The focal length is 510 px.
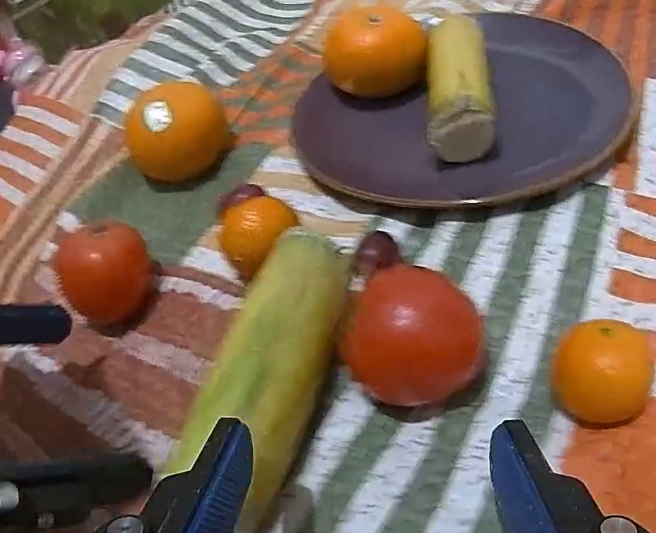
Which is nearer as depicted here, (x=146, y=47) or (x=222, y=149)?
(x=222, y=149)

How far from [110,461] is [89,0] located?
1.517 meters

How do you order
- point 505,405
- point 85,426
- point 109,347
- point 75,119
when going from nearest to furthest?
point 505,405 → point 85,426 → point 109,347 → point 75,119

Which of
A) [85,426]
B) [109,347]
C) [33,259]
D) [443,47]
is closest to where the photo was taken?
[85,426]

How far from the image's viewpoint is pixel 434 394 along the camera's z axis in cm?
14.9

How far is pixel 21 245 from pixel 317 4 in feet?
1.065

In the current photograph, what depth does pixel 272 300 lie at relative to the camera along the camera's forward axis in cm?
17.2

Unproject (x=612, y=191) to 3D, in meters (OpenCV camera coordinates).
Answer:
(0.124, -0.035, 0.197)

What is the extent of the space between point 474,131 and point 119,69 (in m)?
0.325

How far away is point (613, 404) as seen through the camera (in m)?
0.127

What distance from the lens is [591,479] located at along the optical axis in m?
0.123

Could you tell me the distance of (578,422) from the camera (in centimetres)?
13.8

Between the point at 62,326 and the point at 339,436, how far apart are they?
128 millimetres

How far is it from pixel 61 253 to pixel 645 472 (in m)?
0.257

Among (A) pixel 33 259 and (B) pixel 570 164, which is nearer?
(B) pixel 570 164

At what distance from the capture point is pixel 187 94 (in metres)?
0.290

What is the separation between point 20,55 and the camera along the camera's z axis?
81.1 cm

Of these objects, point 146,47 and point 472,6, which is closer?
point 472,6

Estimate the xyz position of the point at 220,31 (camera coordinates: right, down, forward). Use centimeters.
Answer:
(-10.3, -22.2, 43.5)

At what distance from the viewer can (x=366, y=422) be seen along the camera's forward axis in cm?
16.1

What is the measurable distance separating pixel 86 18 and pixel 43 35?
22.1cm

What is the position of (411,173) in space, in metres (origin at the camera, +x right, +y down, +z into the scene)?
(0.041, -0.046, 0.246)

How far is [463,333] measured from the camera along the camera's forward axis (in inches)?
5.78
